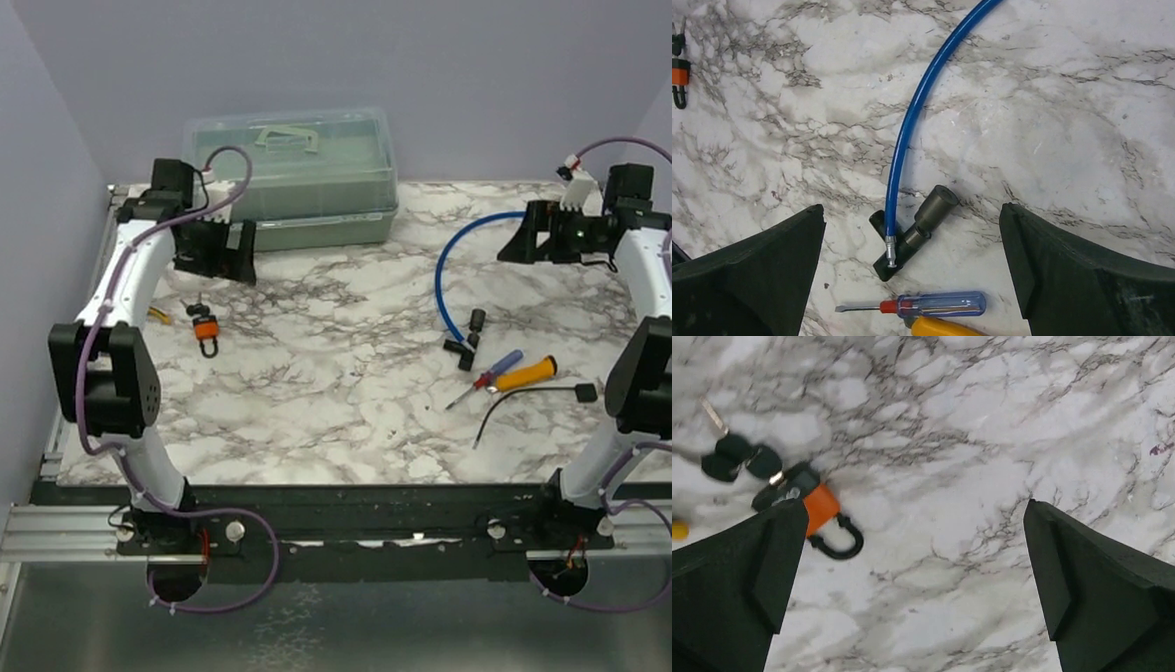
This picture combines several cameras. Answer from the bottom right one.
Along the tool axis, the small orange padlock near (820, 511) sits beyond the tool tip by 2.6 in.
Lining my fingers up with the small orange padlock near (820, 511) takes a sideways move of 2.8 in left.
